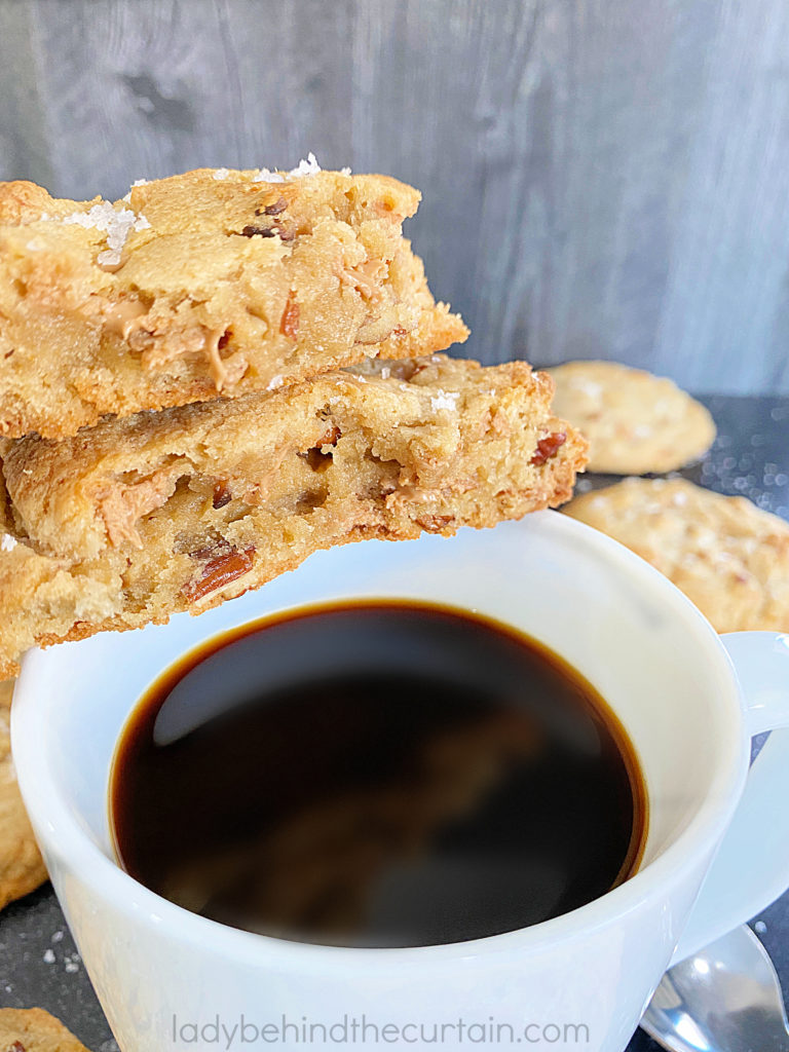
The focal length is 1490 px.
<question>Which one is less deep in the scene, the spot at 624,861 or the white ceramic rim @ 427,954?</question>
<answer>white ceramic rim @ 427,954</answer>
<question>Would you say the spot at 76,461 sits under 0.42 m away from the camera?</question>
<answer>yep</answer>
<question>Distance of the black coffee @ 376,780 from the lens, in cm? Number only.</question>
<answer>20.1</answer>
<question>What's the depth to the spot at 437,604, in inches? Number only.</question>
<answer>9.0</answer>
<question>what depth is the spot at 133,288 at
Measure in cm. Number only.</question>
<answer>18.4</answer>
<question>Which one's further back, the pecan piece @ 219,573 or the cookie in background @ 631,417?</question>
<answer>cookie in background</answer>
